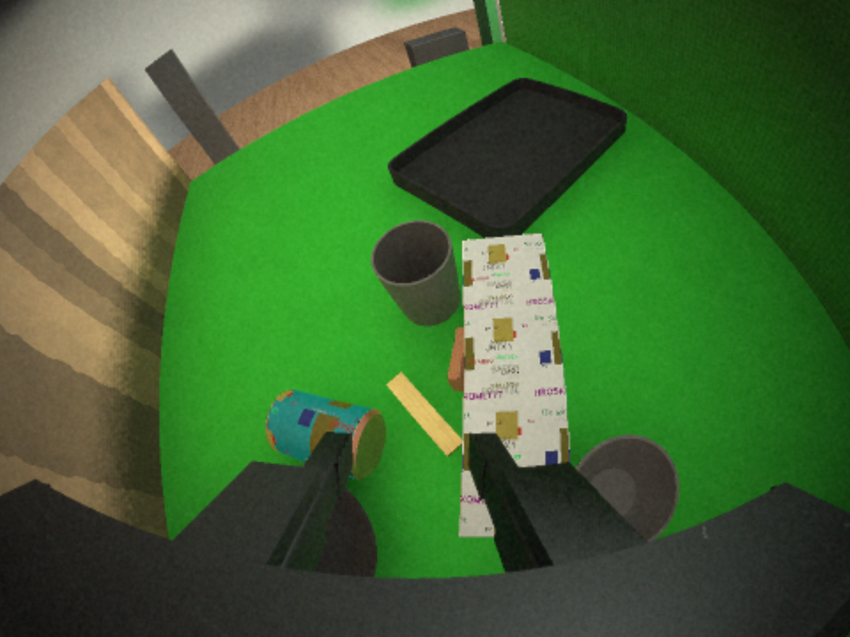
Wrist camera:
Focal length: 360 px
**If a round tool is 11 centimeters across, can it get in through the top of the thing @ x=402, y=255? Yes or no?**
No.

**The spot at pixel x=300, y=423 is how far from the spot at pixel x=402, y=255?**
Approximately 22 centimeters.

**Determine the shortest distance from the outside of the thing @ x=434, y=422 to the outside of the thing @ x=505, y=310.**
Approximately 2 centimeters.

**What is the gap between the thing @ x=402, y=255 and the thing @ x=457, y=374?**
Approximately 3 centimeters.

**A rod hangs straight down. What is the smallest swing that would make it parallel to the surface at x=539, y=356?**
Approximately 90°.

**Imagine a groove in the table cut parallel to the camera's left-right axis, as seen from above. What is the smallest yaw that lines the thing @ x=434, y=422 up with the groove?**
Approximately 50°.

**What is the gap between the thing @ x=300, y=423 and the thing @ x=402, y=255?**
Approximately 11 centimeters.

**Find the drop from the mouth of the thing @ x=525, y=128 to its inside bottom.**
Approximately 3 centimeters.

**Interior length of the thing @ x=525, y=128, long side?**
Approximately 38 centimeters.

